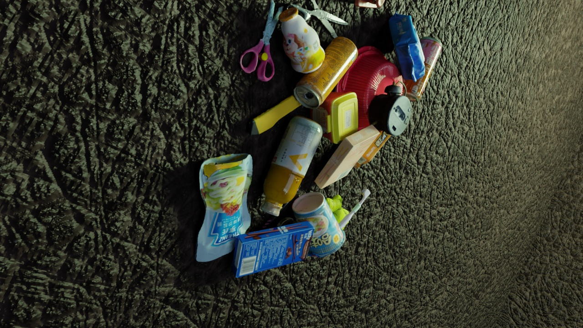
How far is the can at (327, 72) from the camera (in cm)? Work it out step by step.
Edge pixels: (351, 40), (301, 104)
Physical span ≈ 15.2 cm
Span in pixels = √((351 − 301)² + (104 − 40)²) = 81 px
Focal length ≈ 420 px
Distance = focal length × physical span ÷ span in pixels = 420 × 15.2 ÷ 81 = 78.8 cm
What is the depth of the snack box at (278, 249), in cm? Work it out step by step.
Edge pixels: (233, 258), (312, 238)
Physical span ≈ 15.4 cm
Span in pixels = √((312 − 233)² + (258 − 238)²) = 81 px
Distance = focal length × physical span ÷ span in pixels = 420 × 15.4 ÷ 81 = 79.9 cm
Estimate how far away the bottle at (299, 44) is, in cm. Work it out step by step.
Edge pixels: (284, 10), (315, 70)
Physical span ≈ 11.7 cm
Span in pixels = √((315 − 284)² + (70 − 10)²) = 68 px
Distance = focal length × physical span ÷ span in pixels = 420 × 11.7 ÷ 68 = 72.3 cm
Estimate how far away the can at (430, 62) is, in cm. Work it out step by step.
Edge pixels: (434, 38), (408, 98)
Physical span ≈ 15.7 cm
Span in pixels = √((434 − 408)² + (98 − 38)²) = 65 px
Distance = focal length × physical span ÷ span in pixels = 420 × 15.7 ÷ 65 = 101.4 cm
